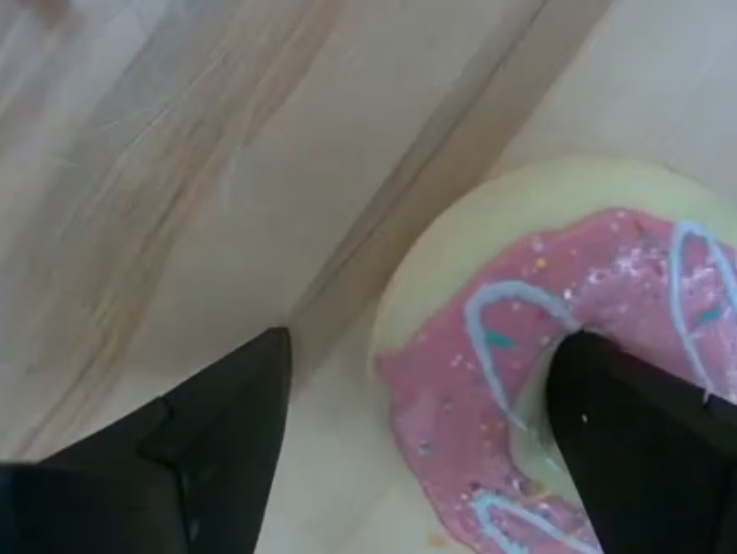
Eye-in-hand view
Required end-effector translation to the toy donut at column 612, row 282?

right: 32 millimetres / up: 18 millimetres / back: 9 millimetres

